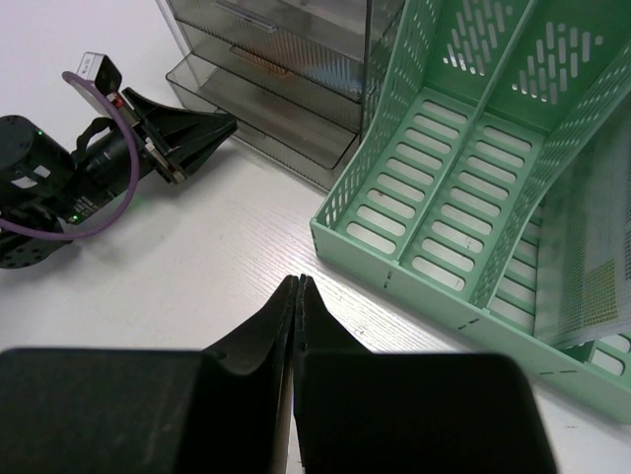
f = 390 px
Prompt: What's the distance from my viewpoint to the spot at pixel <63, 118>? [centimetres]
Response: 52.0 cm

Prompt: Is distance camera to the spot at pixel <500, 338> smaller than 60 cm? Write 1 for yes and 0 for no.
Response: 1

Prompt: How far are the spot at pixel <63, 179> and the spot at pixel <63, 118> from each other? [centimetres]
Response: 21.9 cm

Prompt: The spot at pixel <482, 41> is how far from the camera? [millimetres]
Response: 392 mm

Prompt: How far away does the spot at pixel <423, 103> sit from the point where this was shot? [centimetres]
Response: 48.0 cm

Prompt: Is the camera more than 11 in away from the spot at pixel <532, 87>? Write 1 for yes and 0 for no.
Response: 1

